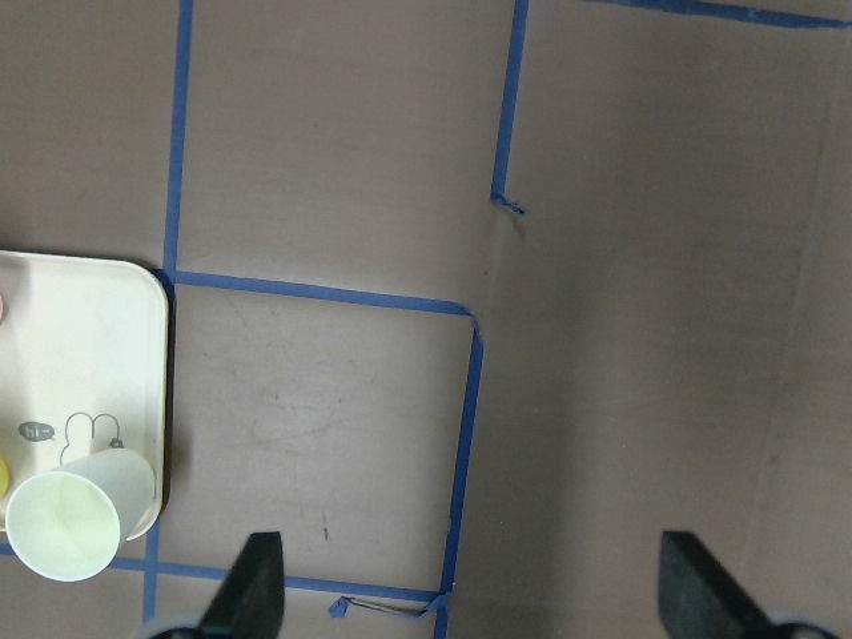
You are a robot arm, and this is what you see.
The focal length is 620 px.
Operator: From the wrist camera, does the cup located at (72, 513) show up left or right of the gripper?
Robot: Hmm, left.
Operator: Find the depth of the cup located at (72, 513). Use centimeters.
Robot: That's 47.0 centimetres.
